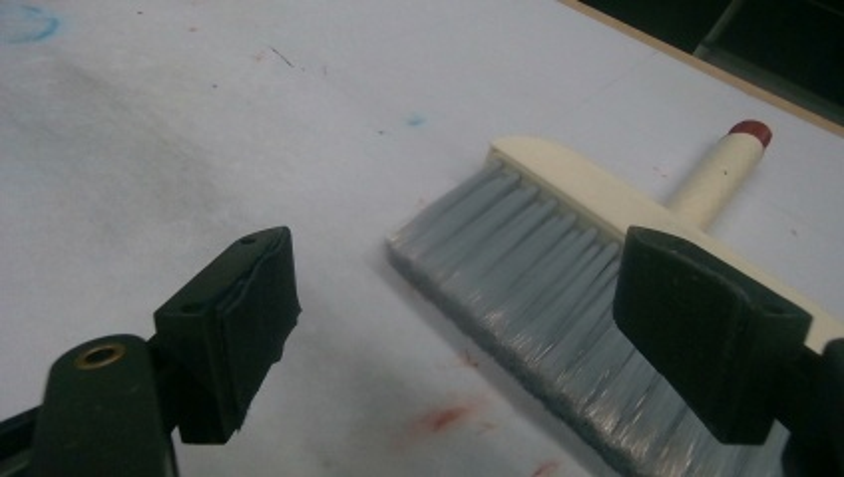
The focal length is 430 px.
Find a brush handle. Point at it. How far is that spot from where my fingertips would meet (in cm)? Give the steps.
Where the fingertips would meet: at (455, 263), depth ≈ 11.2 cm
Brush handle: at (701, 197), depth ≈ 19.2 cm
Forward = object depth - fingertip depth = 19.2 - 11.2 = 8.0 cm
Right of the fingertips ≈ 11.6 cm
Down from the fingertips ≈ -2.5 cm
Straight-line distance = √(forward² + right² + down²) = √(8.0² + 11.6² + (-2.5)²) = 14.3 cm
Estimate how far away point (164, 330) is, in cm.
6.4
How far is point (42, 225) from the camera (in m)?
0.142
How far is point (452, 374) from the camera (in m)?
0.137
